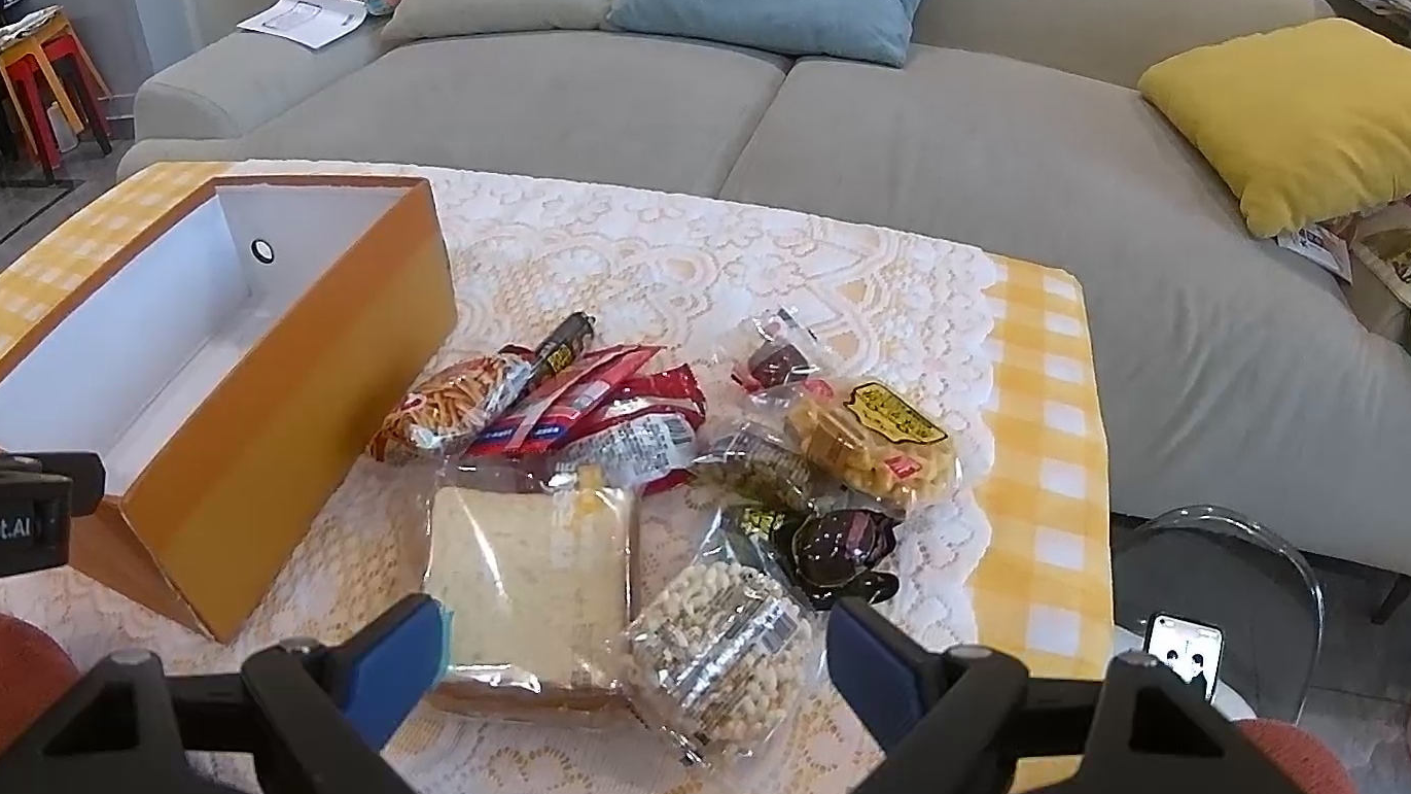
The true width of the yellow snack bag at (874, 432) is 98 mm.
In terms of distance to the camera, between the yellow snack bag at (874, 432) and the phone at (1183, 648) the larger belongs to the phone.
Comparing how far the grey sofa at (750, 112) and the wrapped bread slice at (531, 586) are from the camera, the nearer is the wrapped bread slice.
Taking depth into account, the phone at (1183, 648) and the yellow snack bag at (874, 432) are 330 mm apart.
